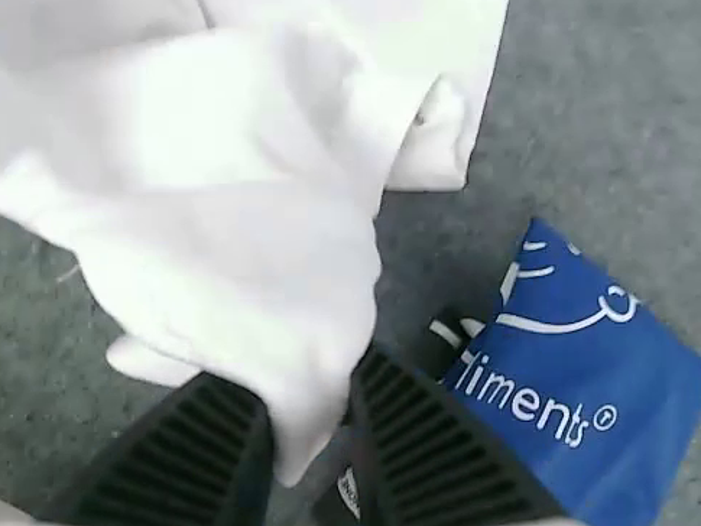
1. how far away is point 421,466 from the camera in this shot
95 millimeters
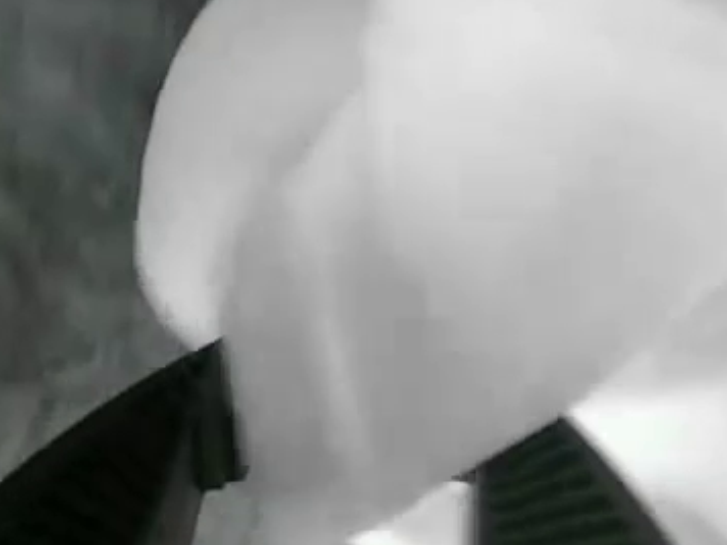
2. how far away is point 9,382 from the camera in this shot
161 millimeters
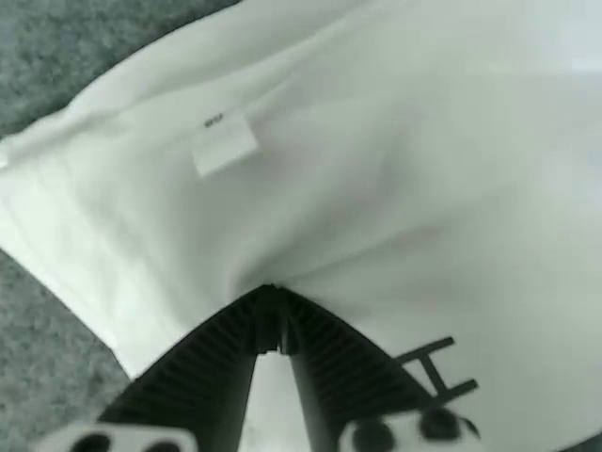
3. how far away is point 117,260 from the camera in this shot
139 millimeters
